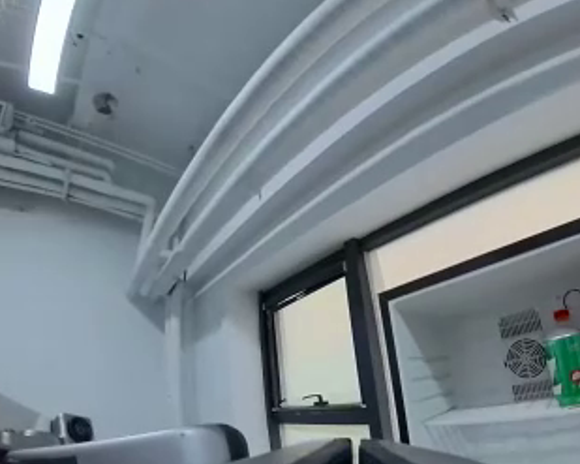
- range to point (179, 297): 237.5 cm
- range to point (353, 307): 134.5 cm
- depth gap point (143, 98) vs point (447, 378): 191.5 cm
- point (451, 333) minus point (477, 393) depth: 10.1 cm
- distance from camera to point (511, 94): 77.6 cm
